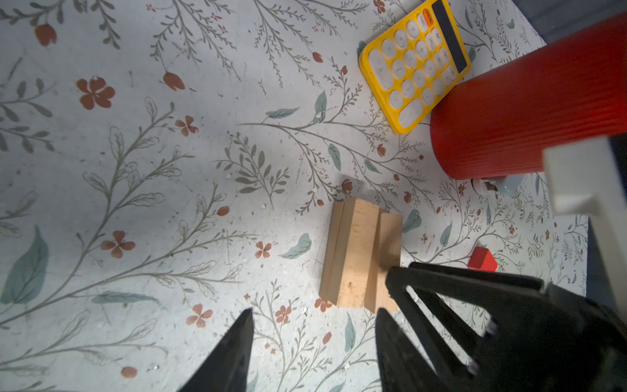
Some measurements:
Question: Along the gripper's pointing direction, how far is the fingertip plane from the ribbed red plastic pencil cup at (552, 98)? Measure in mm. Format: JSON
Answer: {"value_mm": 115}

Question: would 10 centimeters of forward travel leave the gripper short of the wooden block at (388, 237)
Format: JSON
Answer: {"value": false}

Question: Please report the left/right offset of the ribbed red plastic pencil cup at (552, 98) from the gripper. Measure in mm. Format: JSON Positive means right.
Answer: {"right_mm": 181}

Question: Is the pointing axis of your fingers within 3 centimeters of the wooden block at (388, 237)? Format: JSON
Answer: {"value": false}

